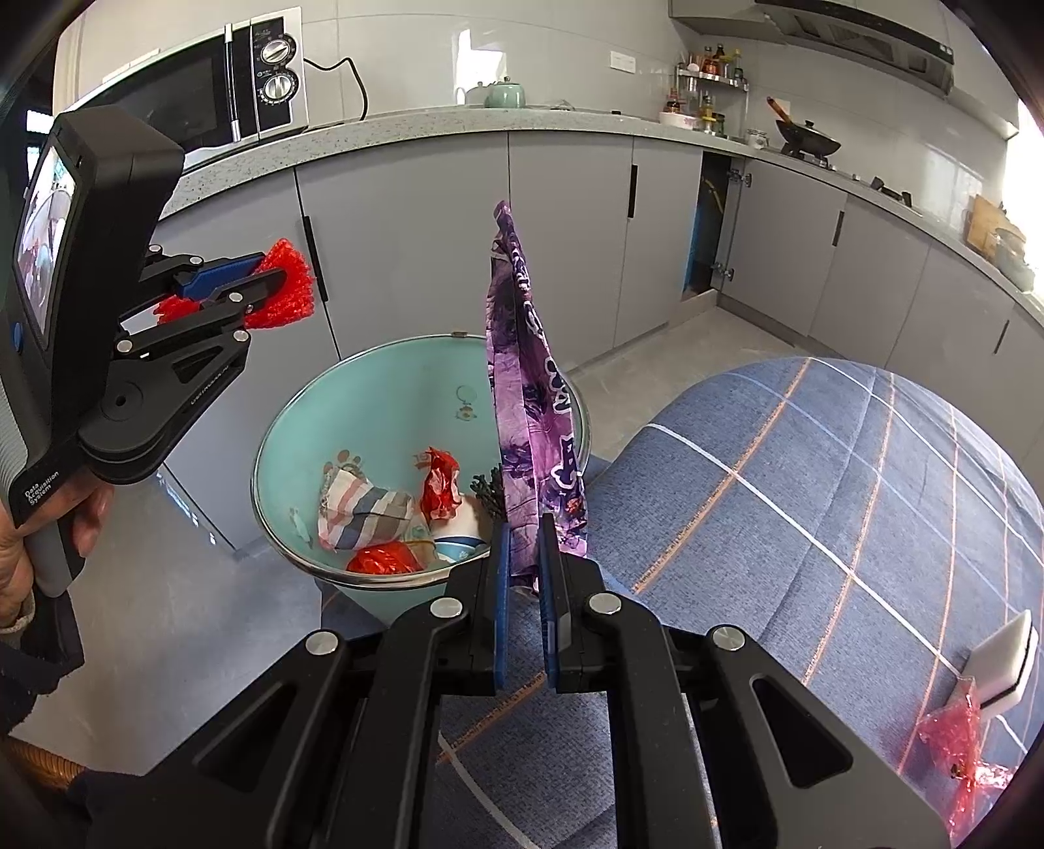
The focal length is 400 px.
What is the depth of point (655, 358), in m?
1.334
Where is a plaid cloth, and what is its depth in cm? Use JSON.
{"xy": [821, 505], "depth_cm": 17.3}
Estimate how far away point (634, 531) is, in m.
0.165
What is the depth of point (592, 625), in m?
0.073
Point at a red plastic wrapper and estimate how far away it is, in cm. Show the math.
Pixel: (440, 499)
Edge pixels: (438, 519), (448, 453)
Span in the image = sqrt((448 - 438)^2 + (519 - 453)^2) = 67 px
Real span: about 6.3 cm
Distance from the camera = focal length * real span / span in the image = 400 * 6.3 / 67 = 37.6 cm
